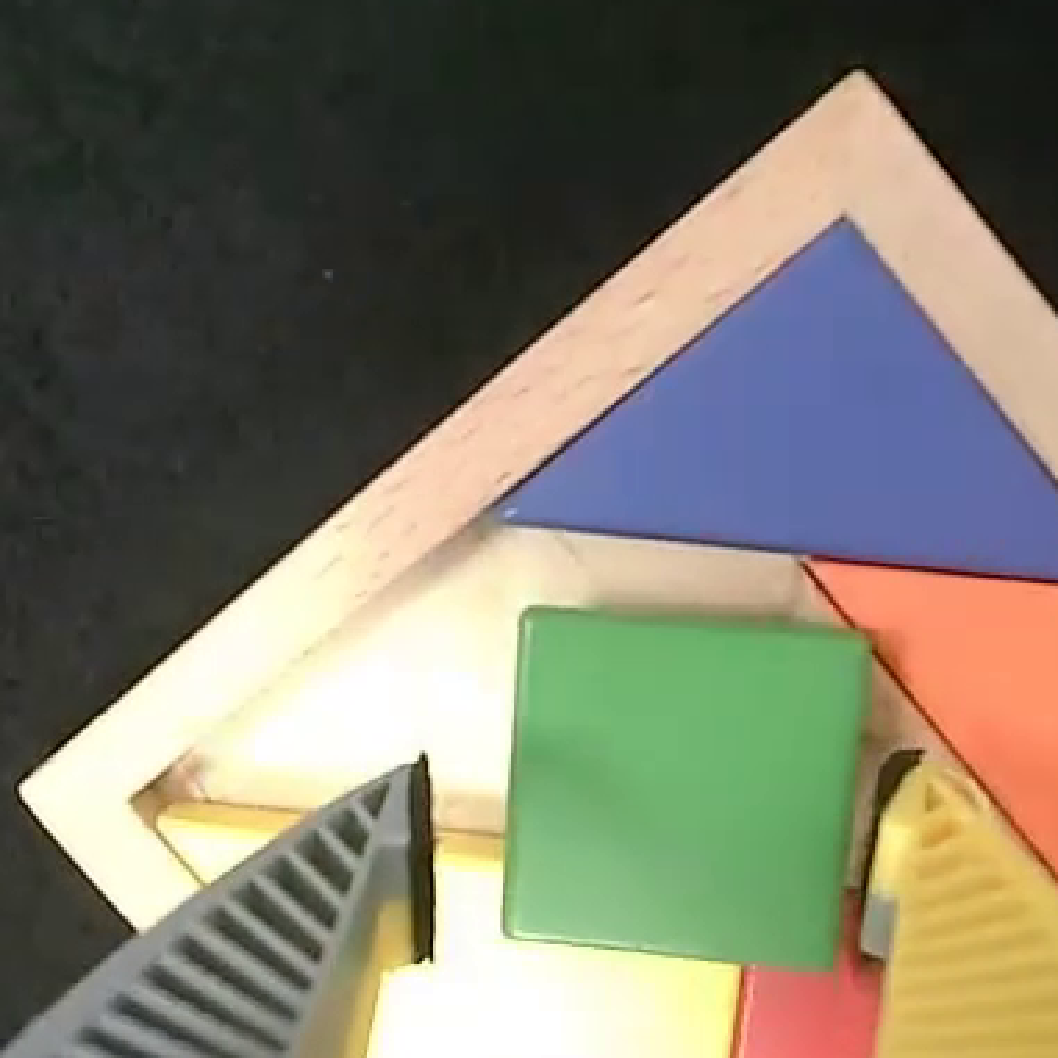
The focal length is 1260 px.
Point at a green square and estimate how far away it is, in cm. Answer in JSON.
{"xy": [692, 784], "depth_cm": 12.9}
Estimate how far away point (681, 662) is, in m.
0.127
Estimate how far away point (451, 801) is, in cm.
14.8
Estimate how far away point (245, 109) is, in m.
0.136
